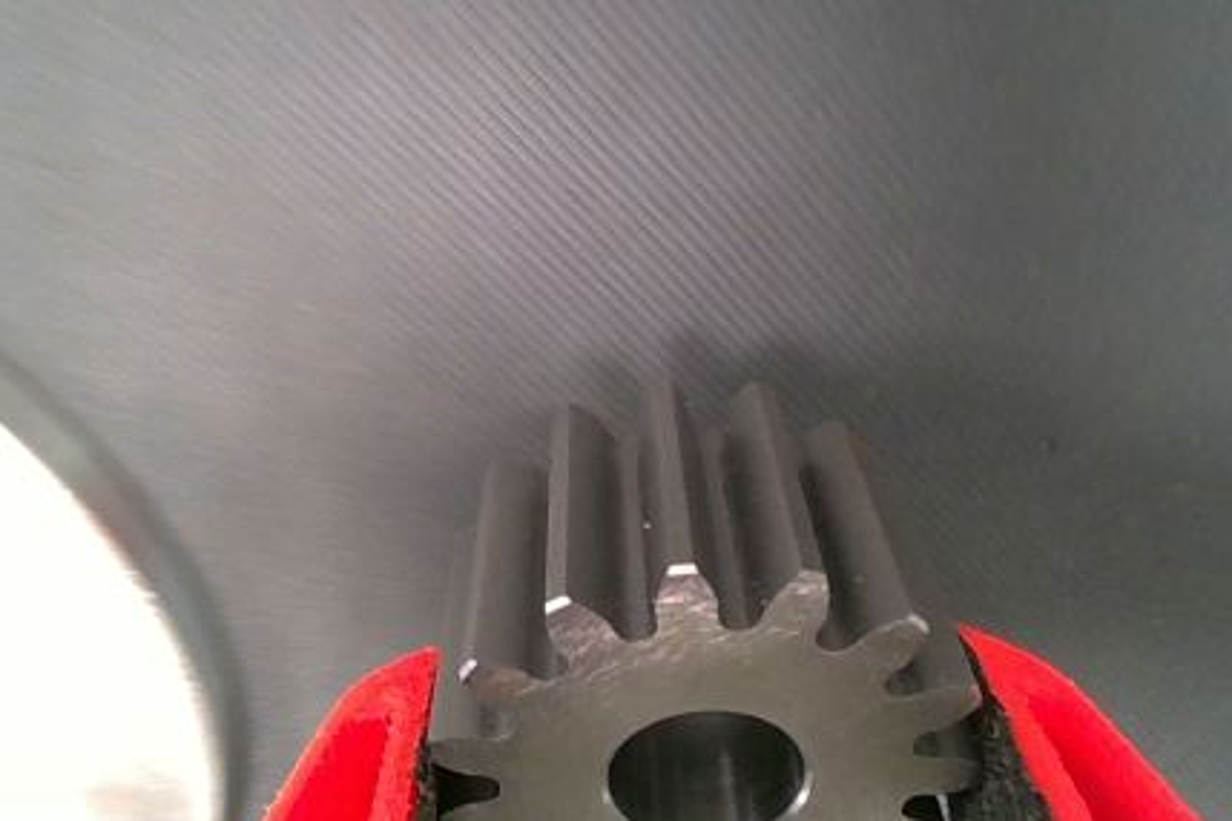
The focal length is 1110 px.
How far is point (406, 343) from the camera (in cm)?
10.7
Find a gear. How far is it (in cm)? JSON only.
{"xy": [644, 785], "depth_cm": 9.0}
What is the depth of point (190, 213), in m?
0.100
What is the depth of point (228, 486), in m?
0.115
